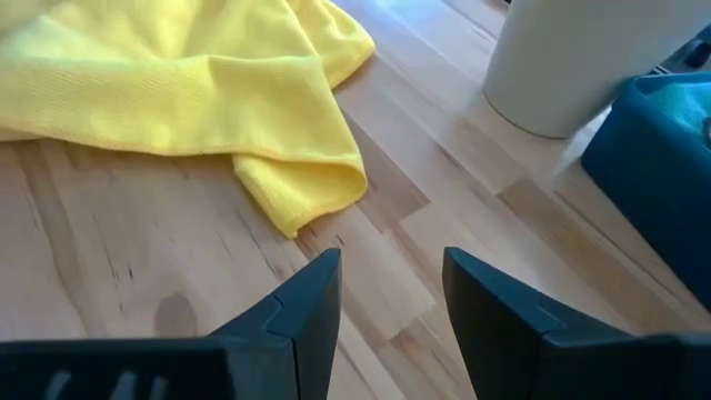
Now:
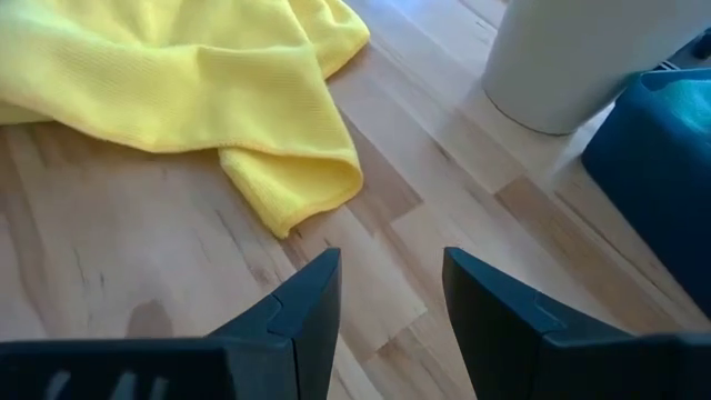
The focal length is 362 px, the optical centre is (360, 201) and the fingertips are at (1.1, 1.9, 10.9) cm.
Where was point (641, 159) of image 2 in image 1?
[638, 160]
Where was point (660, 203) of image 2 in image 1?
[658, 202]
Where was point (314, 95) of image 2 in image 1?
[320, 102]
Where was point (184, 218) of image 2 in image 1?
[204, 217]
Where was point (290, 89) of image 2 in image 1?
[297, 97]
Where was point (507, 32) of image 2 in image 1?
[506, 40]
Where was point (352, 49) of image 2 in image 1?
[358, 60]
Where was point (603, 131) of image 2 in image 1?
[601, 134]
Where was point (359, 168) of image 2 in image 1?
[363, 172]
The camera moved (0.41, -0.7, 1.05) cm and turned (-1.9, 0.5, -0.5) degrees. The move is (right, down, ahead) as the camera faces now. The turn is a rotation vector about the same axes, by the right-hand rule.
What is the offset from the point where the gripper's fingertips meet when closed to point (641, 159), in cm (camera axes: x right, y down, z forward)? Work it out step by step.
In image 1: (638, 160)
Lens distortion: small
Without the rotation = (638, 160) rotated by (1.9, -0.5, 0.5) degrees = (635, 151)
Shift in y = 151 - 159 = -8 px, too small to triangulate
Depth ≈ 22.9 cm
Right of the camera ≈ 18.0 cm
Down from the camera ≈ -2.7 cm
Offset = (right, down, depth) - fingertips = (18.0, -2.7, 22.9) - (1.1, 1.9, 10.9) = (16.9, -4.6, 12.0) cm
If I closed now, would that point be between the fingertips? no
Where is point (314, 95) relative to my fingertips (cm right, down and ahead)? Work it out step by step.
In image 1: (320, 102)
Lens distortion: small
Without the rotation = (320, 102) rotated by (1.9, -0.5, 0.5) degrees = (317, 89)
Shift in y = 89 - 95 = -6 px, too small to triangulate
Depth ≈ 21.8 cm
Right of the camera = (x - centre x) * depth / focal length = (314 - 360) * 21.8 / 362 = -2.8 cm
Down from the camera = (y - centre y) * depth / focal length = (95 - 201) * 21.8 / 362 = -6.4 cm
Offset = (right, down, depth) - fingertips = (-2.8, -6.4, 21.8) - (1.1, 1.9, 10.9) = (-3.9, -8.3, 10.9) cm
If I closed now, would that point be between the fingertips? no
